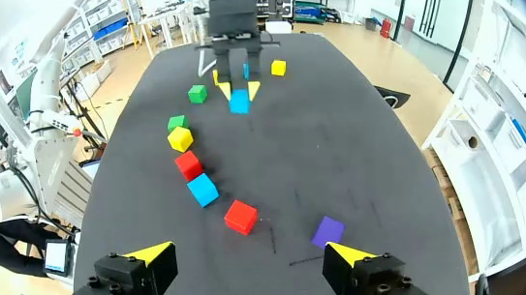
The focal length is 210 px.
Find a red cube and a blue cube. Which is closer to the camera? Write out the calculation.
Red cube: pixel (241, 217), depth ≈ 24.6 cm
Blue cube: pixel (202, 188), depth ≈ 27.1 cm
Comparison: 24.6 < 27.1
Closer to the camera: red cube
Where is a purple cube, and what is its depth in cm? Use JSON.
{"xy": [329, 231], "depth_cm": 22.9}
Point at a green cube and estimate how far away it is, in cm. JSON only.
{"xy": [198, 93], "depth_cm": 40.4}
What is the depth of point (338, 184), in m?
0.30
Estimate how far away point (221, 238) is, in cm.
26.1
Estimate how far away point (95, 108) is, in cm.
186.8
